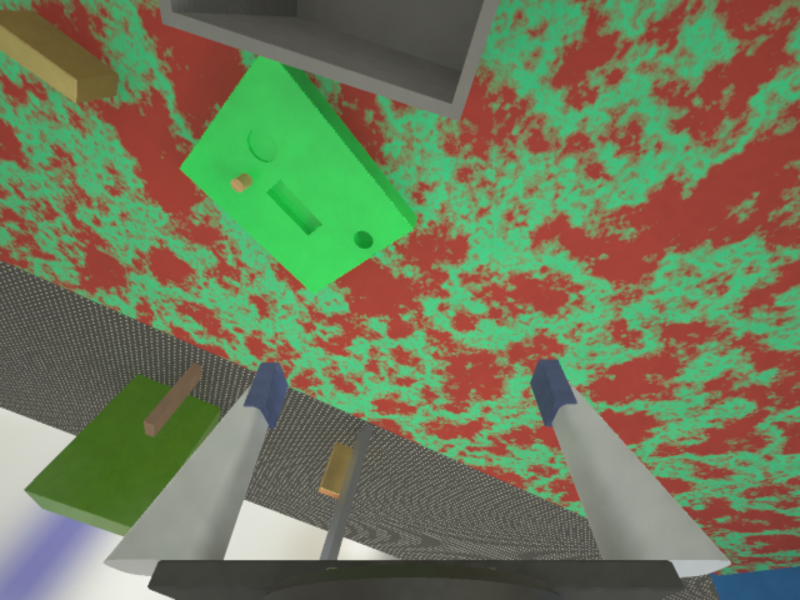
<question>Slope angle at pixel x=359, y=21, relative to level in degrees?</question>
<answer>0 degrees</answer>
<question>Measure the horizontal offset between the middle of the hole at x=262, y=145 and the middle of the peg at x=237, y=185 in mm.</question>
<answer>31 mm</answer>
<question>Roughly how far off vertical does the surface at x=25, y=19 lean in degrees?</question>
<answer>0 degrees</answer>
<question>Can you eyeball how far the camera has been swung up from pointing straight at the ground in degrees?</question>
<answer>41 degrees</answer>
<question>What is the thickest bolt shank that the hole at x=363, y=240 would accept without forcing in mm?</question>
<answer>16 mm</answer>
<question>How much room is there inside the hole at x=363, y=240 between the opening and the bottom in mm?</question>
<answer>11 mm</answer>
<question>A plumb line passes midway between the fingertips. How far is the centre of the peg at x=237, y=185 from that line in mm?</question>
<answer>146 mm</answer>
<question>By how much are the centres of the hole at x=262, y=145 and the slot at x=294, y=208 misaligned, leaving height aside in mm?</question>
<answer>46 mm</answer>
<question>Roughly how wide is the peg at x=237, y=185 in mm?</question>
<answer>9 mm</answer>
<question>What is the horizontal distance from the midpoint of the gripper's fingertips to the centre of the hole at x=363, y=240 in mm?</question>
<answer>59 mm</answer>
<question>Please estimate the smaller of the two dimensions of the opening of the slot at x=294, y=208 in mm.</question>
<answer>18 mm</answer>
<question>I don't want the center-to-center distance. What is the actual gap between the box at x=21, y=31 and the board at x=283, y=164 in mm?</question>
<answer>63 mm</answer>
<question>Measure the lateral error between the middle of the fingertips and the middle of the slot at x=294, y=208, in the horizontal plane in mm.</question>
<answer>110 mm</answer>
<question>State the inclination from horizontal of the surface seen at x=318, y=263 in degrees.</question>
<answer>0 degrees</answer>
